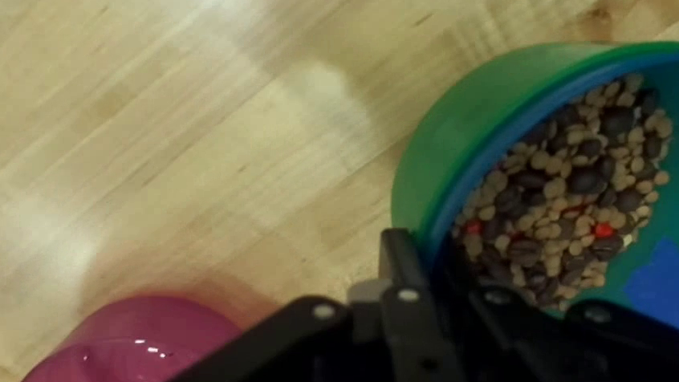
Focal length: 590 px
(1) Camera distance of the bowl near 459,131? (in centimetres) A rough figure will do. Format: JSON
Solution: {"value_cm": 16}
(2) Camera distance of point 634,295? (in centimetres) A rough figure will do. Format: JSON
Solution: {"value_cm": 22}
(3) Camera distance of point 464,91? (in centimetres) A rough figure will do. Format: JSON
Solution: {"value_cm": 19}
(4) Camera distance of point 41,237? (in centimetres) A rough figure will do. Format: JSON
Solution: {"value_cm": 26}
(5) Camera distance of point 203,151? (in centimetres) A rough figure will do. Format: JSON
Solution: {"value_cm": 25}
